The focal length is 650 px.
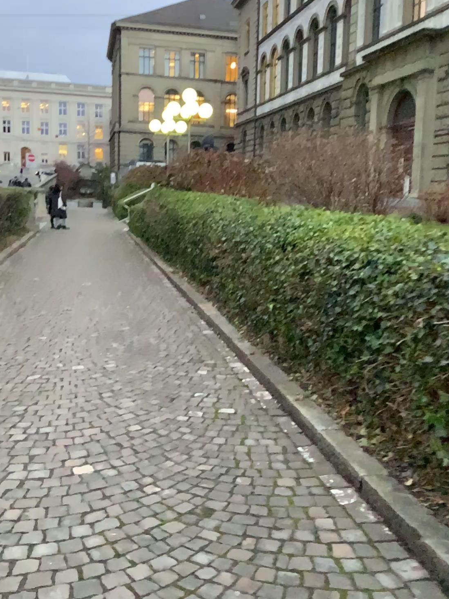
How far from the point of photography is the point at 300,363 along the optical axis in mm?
4921

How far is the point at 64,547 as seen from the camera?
2.76 m

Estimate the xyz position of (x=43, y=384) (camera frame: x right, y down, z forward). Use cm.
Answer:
(-135, 63, 495)

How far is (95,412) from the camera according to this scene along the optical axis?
14.3ft

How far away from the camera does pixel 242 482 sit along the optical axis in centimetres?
334

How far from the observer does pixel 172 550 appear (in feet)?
8.97

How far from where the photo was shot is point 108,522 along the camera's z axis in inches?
116

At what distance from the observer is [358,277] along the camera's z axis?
4264 millimetres

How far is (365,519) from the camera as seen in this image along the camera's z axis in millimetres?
2975

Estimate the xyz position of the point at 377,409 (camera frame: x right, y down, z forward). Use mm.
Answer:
(889, 635, 3777)

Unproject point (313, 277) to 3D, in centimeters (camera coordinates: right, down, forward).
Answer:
(67, -17, 484)

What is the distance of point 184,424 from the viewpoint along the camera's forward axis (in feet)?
13.6

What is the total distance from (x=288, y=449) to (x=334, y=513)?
2.53 ft
